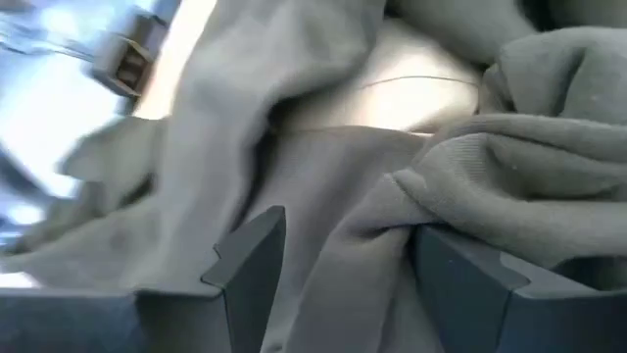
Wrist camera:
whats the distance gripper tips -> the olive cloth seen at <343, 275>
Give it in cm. 2.0 cm from the fingertips.
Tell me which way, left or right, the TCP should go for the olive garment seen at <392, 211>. The answer is right.
